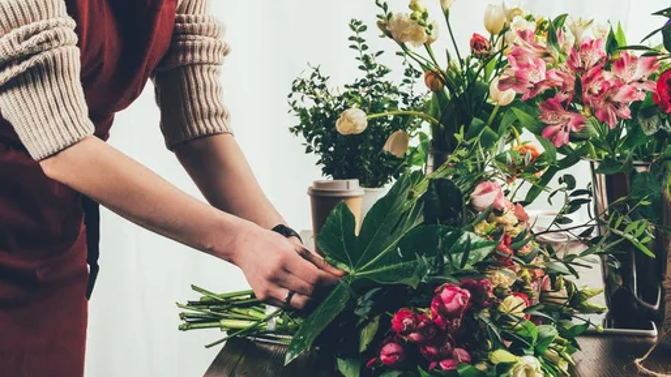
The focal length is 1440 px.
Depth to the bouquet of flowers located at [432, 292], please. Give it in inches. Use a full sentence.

The z-distance from the camera to the bouquet of flowers located at [432, 292] is 64 inches.

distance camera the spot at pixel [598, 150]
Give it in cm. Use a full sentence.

The range from the camera to the spot at pixel [598, 150] is 177 centimetres.

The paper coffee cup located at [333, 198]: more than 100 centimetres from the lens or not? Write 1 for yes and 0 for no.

1

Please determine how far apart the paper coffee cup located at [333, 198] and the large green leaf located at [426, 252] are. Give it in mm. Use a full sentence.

The paper coffee cup located at [333, 198] and the large green leaf located at [426, 252] are 491 millimetres apart.

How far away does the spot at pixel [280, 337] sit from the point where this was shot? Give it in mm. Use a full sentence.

The camera is separated from the spot at pixel [280, 337] by 1793 millimetres.

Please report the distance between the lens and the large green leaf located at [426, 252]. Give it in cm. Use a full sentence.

From the viewpoint of this photo, the large green leaf located at [426, 252] is 159 centimetres away.

